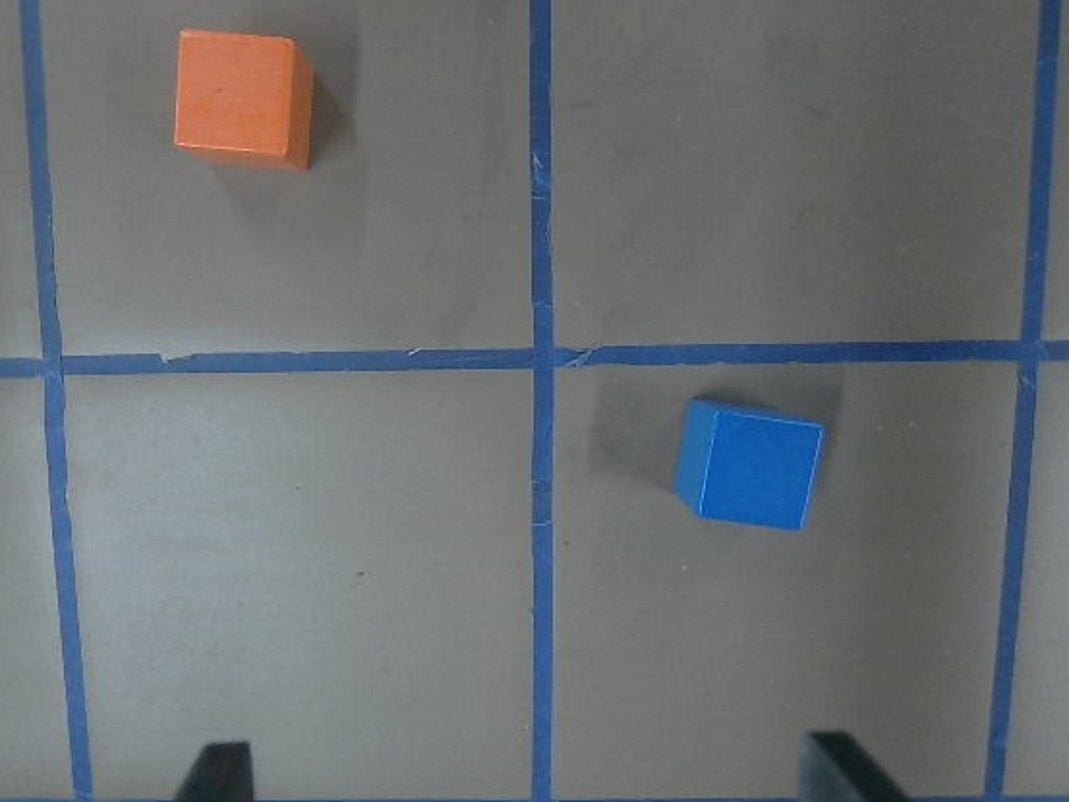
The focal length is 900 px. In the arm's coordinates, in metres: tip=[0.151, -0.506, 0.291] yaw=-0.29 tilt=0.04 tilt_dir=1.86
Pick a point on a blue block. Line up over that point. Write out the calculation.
Blue block: pixel (749, 460)
Spot straight below the gripper: (493, 503)
Error right in the image ≈ 0.111 m
Error up in the image ≈ 0.026 m
Image right, in the arm's axes = (cos(yaw), sin(yaw)) = (cos(-0.29), sin(-0.29)) = (0.958, -0.286)
Image up, in the arm's axes = (-sin(yaw), cos(yaw)) = (0.286, 0.958)
Move = error right · image right + error up · image up = 0.111 · (0.958, -0.286) + 0.026 · (0.286, 0.958) = (0.114, -0.007) m
Goal = tip + move = (0.151, -0.506) + (0.114, -0.007) = (0.265, -0.513) m
Distance to move = √(0.114² + (-0.007)²) = 0.114 m
Lined up before the move (within 0.02 m)? 0.114 ≥ 0.02, so no
